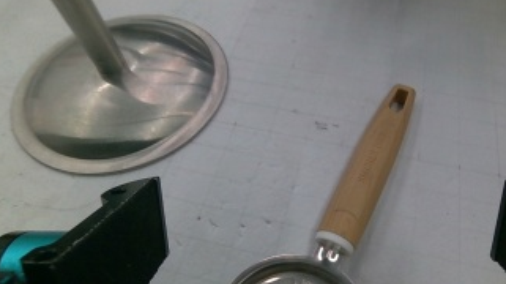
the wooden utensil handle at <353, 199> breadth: 2.3 cm
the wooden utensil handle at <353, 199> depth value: 17.8 cm
